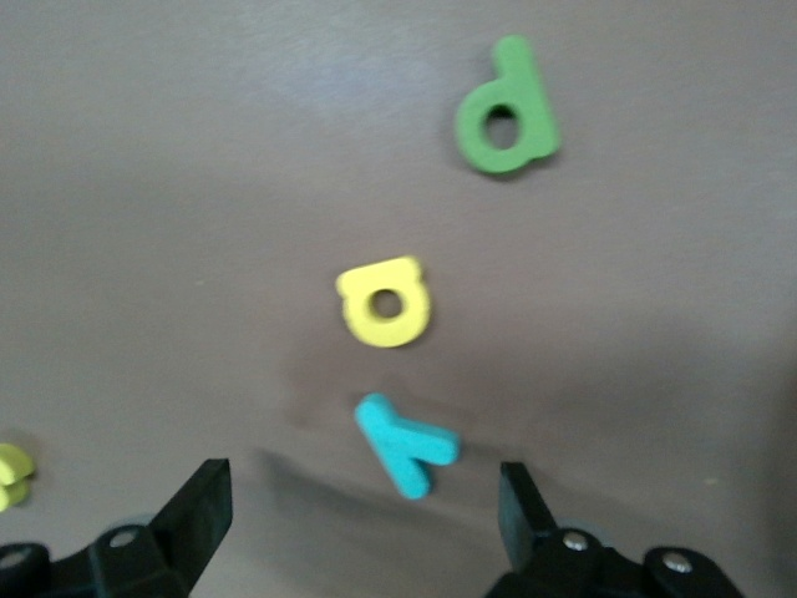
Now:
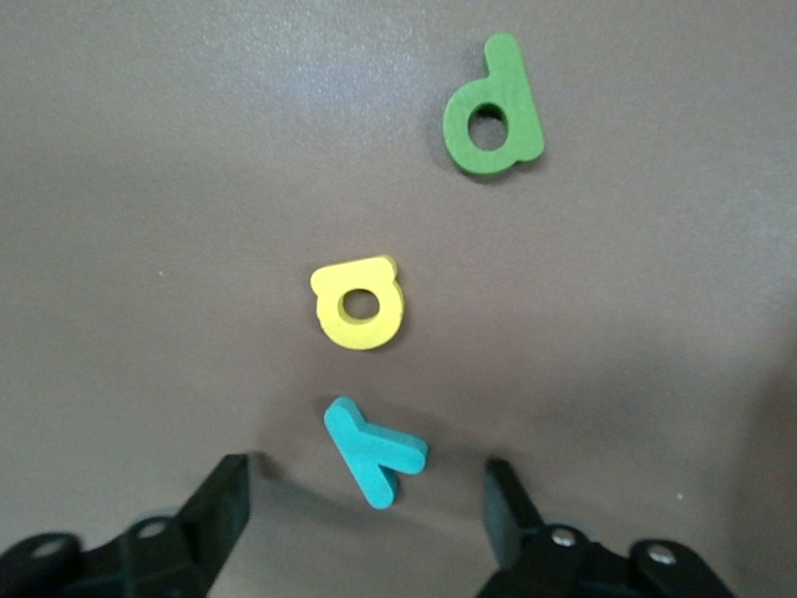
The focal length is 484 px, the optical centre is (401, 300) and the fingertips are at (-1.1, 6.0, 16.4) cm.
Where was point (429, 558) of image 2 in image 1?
[464, 546]
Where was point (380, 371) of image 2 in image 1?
[409, 367]
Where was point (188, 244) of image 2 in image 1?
[222, 255]
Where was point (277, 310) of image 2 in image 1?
[307, 313]
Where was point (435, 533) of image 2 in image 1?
[469, 522]
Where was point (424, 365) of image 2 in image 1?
[451, 360]
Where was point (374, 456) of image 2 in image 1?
[406, 449]
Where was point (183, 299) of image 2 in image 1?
[218, 306]
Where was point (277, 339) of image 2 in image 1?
[308, 340]
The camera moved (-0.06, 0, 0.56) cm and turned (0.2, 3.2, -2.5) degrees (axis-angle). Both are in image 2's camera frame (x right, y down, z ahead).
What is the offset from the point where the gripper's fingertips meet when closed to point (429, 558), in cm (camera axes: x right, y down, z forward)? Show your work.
Match in image 1: (464, 546)
Lens distortion: small
Without the rotation = (464, 546) rotated by (-0.2, -3.2, 2.5) degrees = (426, 549)
Parallax in y = 549 − 558 = -9 px, too small to triangulate
Depth by eye ≈ 15.4 cm
Right of the camera = (x − centre x) × depth ÷ focal length = (429 − 401) × 15.4 ÷ 484 = 0.9 cm
Down from the camera = (y − centre y) × depth ÷ focal length = (558 − 300) × 15.4 ÷ 484 = 8.2 cm
From the fingertips = (right, down, depth) − fingertips = (0.9, 8.2, 15.4) − (-1.1, 6.0, 16.4) = (2.0, 2.2, -1.0) cm
Between the fingers? no
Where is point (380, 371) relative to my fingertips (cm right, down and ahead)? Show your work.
Match in image 1: (409, 367)
Lens distortion: small
Without the rotation = (409, 367) rotated by (-0.2, -3.2, 2.5) degrees = (379, 368)
Parallax in y = 368 − 371 = -3 px, too small to triangulate
Depth by eye ≈ 14.6 cm
Right of the camera = (x − centre x) × depth ÷ focal length = (380 − 401) × 14.6 ÷ 484 = -0.6 cm
Down from the camera = (y − centre y) × depth ÷ focal length = (371 − 300) × 14.6 ÷ 484 = 2.1 cm
From the fingertips = (right, down, depth) − fingertips = (-0.6, 2.1, 14.6) − (-1.1, 6.0, 16.4) = (0.5, -3.9, -1.8) cm
Between the fingers? no
